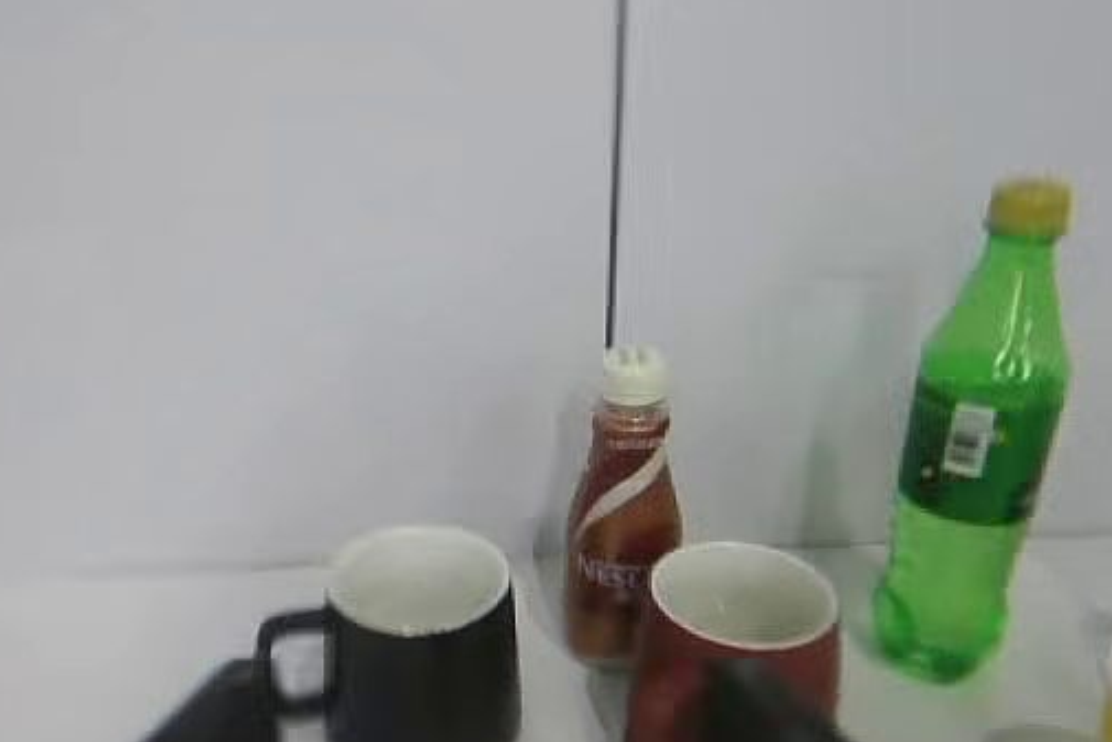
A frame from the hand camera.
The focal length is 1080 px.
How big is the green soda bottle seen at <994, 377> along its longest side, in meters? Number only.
0.238
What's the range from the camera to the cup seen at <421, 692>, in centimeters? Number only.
44.3
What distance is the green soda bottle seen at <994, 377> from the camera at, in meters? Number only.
0.465
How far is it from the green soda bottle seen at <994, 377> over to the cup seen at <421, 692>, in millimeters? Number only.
276
